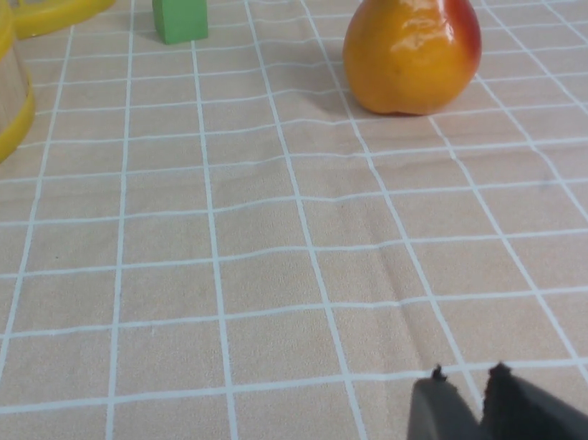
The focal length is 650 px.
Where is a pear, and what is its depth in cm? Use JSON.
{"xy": [408, 54], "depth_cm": 36.2}
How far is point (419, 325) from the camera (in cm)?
28.4
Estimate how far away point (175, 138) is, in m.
0.404
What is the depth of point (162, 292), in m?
0.309
